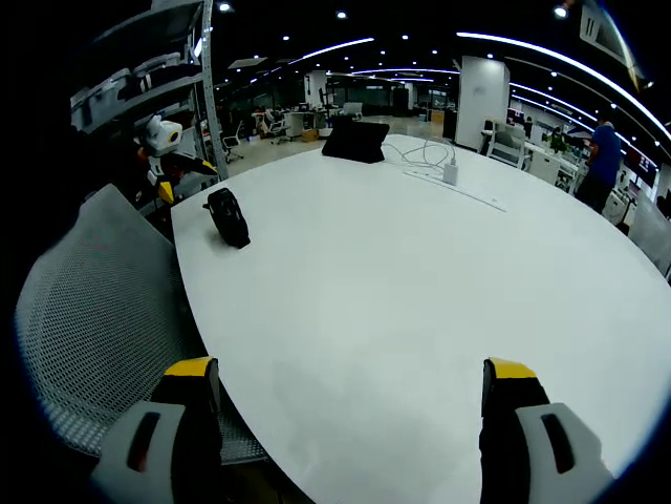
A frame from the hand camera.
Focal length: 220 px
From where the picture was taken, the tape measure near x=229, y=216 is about 314 mm away.
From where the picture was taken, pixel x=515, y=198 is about 467 mm away.
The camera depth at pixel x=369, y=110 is 5201 mm.
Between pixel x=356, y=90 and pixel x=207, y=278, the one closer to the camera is pixel x=207, y=278.
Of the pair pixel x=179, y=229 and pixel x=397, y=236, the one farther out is pixel x=179, y=229.
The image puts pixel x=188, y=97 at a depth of 1007 mm.
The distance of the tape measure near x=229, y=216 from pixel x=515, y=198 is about 679 mm.
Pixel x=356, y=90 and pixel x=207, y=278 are 6705 mm apart.
